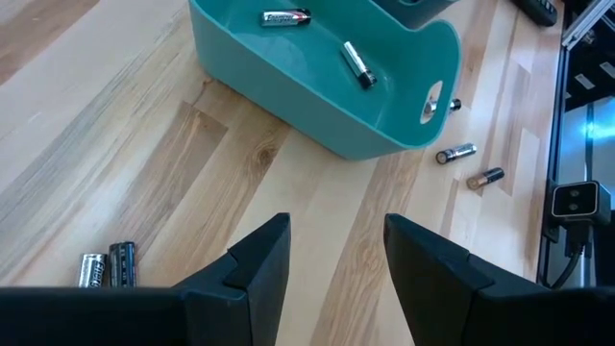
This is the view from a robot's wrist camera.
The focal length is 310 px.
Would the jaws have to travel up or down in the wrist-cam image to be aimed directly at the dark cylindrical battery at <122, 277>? Down.
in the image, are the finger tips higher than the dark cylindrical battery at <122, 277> Yes.
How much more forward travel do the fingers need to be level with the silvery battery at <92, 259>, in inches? Approximately 3 in.
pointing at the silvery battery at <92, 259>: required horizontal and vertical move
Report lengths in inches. Left: 6 in / down: 2 in.
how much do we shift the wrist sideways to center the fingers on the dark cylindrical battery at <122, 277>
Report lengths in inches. Left: 5 in.
